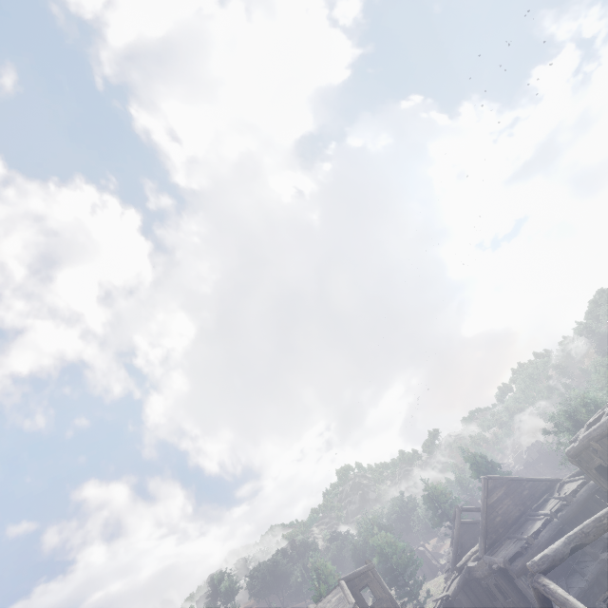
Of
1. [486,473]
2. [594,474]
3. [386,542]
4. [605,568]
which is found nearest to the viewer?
[594,474]

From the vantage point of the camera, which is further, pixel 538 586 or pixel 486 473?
pixel 486 473

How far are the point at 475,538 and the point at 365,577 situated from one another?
726 inches

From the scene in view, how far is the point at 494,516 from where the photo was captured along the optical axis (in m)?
21.6

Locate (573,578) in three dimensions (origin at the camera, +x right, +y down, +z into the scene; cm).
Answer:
(1588, 1616, 1792)

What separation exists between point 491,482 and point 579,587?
675cm

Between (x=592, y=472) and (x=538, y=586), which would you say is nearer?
(x=538, y=586)

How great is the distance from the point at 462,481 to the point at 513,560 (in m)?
71.3

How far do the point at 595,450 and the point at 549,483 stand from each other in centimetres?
1184

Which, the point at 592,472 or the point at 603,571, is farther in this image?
the point at 603,571

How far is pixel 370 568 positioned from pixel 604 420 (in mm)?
17295

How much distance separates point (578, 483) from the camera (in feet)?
68.2

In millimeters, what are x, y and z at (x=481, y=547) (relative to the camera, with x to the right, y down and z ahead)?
(11902, 16369, 20422)

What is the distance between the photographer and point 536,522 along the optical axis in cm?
1981

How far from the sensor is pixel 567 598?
855 cm

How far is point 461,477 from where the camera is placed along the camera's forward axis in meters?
78.9

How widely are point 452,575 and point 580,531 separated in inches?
865

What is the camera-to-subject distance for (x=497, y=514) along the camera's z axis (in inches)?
852

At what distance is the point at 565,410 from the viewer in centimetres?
2619

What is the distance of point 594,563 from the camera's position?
17.4 m

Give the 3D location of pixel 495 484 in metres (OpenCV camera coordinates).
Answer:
(14.42, 13.56, 22.91)

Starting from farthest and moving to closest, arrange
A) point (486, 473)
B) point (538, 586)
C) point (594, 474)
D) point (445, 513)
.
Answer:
point (445, 513) > point (486, 473) > point (594, 474) > point (538, 586)

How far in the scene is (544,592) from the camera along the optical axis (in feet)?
29.9
